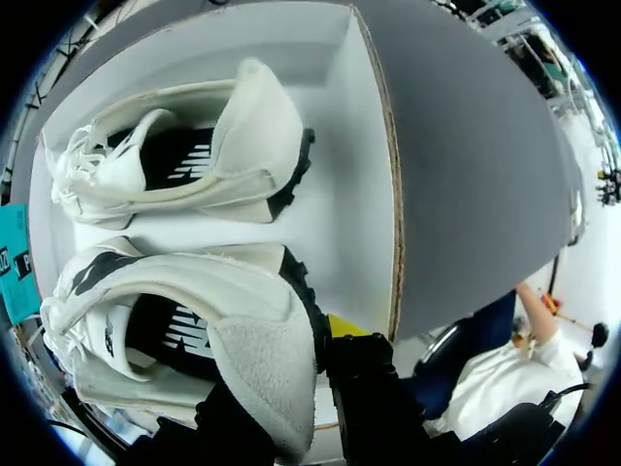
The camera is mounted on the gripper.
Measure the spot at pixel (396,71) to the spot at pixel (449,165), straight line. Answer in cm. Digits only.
13.5

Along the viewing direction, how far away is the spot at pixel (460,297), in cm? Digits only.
22.5

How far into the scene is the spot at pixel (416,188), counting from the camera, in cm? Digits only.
19.3

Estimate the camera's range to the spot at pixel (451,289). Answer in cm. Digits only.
21.9

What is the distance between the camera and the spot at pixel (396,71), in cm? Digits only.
17.3

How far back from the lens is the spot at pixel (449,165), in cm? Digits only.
19.6

